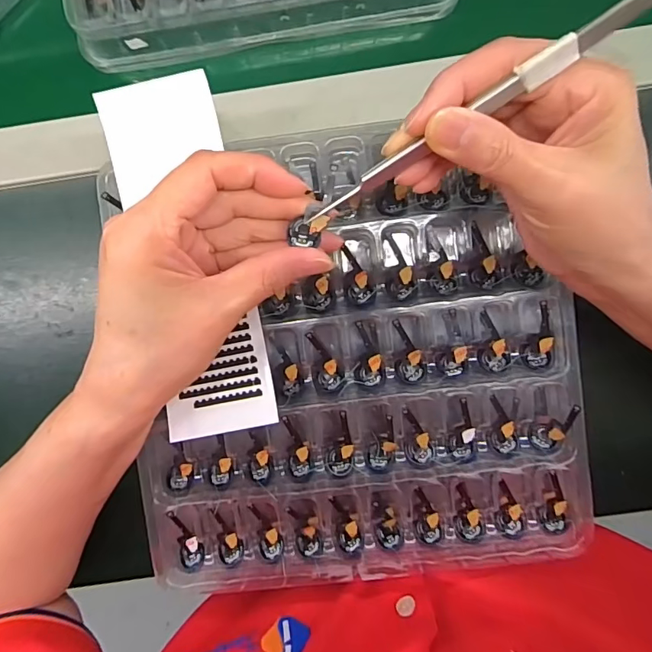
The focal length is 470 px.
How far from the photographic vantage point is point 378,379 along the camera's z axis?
279 millimetres

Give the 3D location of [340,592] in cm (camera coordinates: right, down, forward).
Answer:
(0.8, 16.4, 29.7)

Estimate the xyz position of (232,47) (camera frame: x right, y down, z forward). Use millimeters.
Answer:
(-65, -193, 317)

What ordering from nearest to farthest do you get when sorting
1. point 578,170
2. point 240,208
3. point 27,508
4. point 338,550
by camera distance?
point 578,170, point 240,208, point 27,508, point 338,550

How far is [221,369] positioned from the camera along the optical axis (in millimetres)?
262

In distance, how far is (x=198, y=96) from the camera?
23.8 cm

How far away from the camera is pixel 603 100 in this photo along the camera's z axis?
0.569 feet

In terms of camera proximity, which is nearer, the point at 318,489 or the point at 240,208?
the point at 240,208

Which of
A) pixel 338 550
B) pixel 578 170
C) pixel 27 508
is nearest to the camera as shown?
pixel 578 170

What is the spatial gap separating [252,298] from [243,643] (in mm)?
206

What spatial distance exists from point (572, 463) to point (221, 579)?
0.717ft

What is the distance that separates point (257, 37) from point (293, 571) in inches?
13.66

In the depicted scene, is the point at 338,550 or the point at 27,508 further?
the point at 338,550

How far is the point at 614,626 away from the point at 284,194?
0.869 ft

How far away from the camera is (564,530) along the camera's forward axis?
11.32 inches

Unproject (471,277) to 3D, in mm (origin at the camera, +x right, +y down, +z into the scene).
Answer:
(85, -29, 276)

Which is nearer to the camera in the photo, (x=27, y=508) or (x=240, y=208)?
(x=240, y=208)

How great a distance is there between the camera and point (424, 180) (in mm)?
206

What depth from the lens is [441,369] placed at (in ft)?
0.923

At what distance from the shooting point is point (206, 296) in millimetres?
199

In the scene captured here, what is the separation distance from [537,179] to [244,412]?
183mm

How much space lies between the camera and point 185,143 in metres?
0.247

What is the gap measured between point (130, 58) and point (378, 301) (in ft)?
0.786
